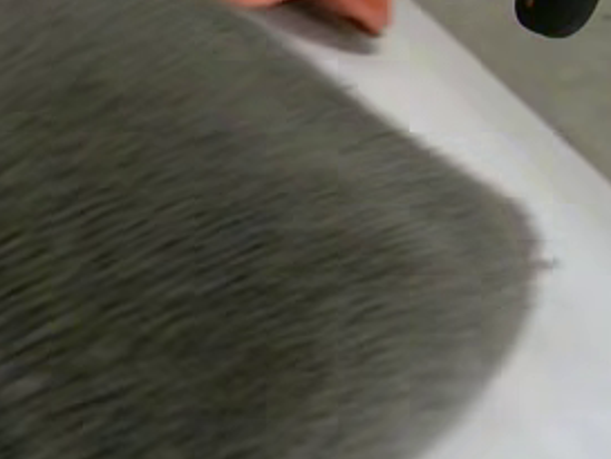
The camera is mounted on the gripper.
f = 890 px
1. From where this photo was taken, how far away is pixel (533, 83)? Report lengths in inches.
Somewhere near 30.9in.
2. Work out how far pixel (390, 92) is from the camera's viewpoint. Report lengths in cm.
Maybe 52.7cm.
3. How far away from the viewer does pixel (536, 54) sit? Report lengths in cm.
78.5cm or so.
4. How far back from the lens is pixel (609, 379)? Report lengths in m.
About 0.378m from the camera.
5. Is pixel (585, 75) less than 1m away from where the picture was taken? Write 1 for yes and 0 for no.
1
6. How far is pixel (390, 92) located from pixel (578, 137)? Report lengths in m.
approx 0.289m
